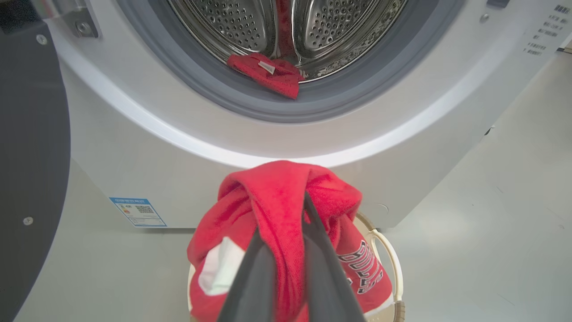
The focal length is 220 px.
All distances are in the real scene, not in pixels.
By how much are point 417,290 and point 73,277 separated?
2.001 ft

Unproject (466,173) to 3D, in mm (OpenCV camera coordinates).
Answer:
(555, 46, 653)

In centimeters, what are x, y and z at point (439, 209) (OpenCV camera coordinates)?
(39.0, 12.9, 54.3)

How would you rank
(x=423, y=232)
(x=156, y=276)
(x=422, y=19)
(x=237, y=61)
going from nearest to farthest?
(x=422, y=19)
(x=237, y=61)
(x=156, y=276)
(x=423, y=232)

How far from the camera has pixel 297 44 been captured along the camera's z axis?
0.493 metres

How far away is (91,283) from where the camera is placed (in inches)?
13.82

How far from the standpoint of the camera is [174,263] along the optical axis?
0.389m

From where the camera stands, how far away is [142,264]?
0.382m

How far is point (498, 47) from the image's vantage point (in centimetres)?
20.3

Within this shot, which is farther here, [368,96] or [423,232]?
[423,232]

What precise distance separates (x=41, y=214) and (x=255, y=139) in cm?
20.9

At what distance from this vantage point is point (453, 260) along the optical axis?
0.452 meters

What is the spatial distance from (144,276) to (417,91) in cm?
49.5

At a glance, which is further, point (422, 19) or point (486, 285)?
point (486, 285)

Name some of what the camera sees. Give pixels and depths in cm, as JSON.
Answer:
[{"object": "washing machine", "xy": [178, 147], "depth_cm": 26.5}]

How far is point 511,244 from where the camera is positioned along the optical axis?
497 mm

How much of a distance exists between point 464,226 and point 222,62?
0.638 meters

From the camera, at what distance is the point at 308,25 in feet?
1.528
